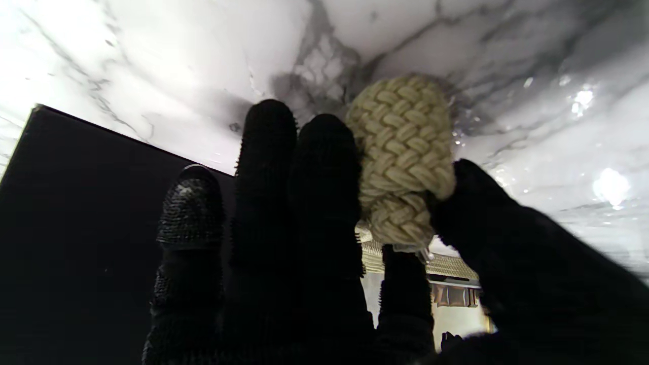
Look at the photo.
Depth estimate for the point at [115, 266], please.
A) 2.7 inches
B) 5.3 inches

B

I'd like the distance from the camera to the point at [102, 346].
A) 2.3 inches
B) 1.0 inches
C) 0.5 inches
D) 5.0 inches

D

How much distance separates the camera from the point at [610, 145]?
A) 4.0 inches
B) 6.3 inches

A

